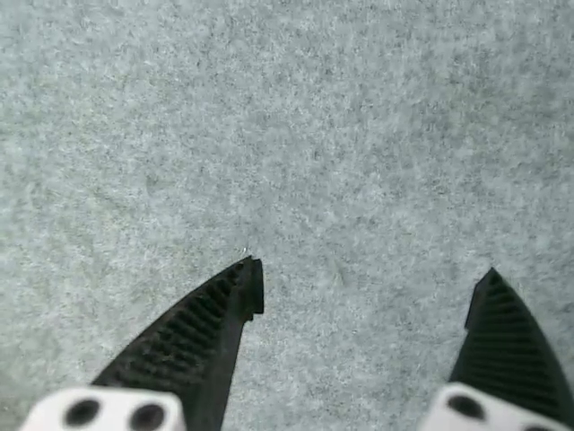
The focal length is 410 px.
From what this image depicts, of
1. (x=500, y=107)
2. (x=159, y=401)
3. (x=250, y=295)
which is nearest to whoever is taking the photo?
(x=159, y=401)

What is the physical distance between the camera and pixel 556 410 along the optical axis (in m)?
0.073

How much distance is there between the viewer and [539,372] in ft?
0.269

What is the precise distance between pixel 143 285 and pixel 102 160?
3.10 inches

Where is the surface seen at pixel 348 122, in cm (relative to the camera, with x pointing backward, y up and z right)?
(-22.0, 4.7, 3.6)

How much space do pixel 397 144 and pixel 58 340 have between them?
0.241 metres

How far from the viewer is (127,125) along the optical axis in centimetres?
23.5

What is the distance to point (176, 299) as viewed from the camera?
248 mm

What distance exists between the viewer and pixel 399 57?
21.1cm

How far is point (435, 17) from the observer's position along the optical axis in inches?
8.11

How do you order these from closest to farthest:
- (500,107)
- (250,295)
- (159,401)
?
(159,401)
(250,295)
(500,107)

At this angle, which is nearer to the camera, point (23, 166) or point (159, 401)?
point (159, 401)

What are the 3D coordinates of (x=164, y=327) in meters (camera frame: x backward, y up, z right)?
(-0.099, -0.028, -0.028)

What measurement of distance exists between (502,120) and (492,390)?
0.169 meters

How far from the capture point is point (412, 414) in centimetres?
24.0

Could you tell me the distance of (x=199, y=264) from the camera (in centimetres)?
24.2

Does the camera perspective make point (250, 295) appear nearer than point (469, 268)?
Yes

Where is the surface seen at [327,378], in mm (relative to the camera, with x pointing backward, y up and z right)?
(-243, -100, 27)

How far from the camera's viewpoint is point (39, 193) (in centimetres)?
24.8

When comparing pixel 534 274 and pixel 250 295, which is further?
pixel 534 274

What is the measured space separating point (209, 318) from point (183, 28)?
0.580ft

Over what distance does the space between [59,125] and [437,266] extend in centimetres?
23.1

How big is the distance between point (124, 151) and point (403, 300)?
7.14 inches
